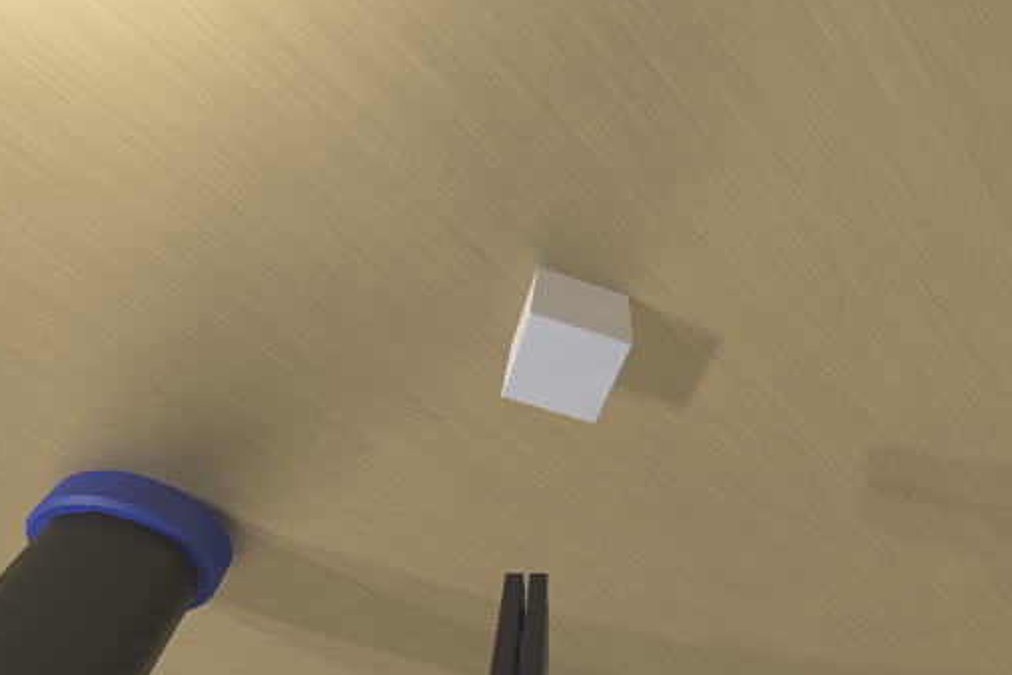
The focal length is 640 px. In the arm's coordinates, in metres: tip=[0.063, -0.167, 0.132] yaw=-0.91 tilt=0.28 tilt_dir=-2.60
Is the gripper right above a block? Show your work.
Block: at (567, 346)
Going straight down, the gripper lands at: (550, 389)
Offset right in the picture ≈ 0.006 m
Offset up in the picture ≈ 0.018 m
Picture right, in the arm's axes = (cos(yaw), sin(yaw)) = (cos(-0.91), sin(-0.91)) = (0.614, -0.790)
Picture up, in the arm's axes = (-sin(yaw), cos(yaw)) = (0.790, 0.614)
Move = offset right × picture right + offset up × picture up = 0.006 × (0.614, -0.790) + 0.018 × (0.790, 0.614) = (0.018, 0.006) m
New position = tip + move = (0.063, -0.167) + (0.018, 0.006) = (0.081, -0.161) m
Length of the move = √(0.018² + 0.006²) = 0.019 m
Lined up (within 0.02 m)? 0.019 < 0.02, so yes
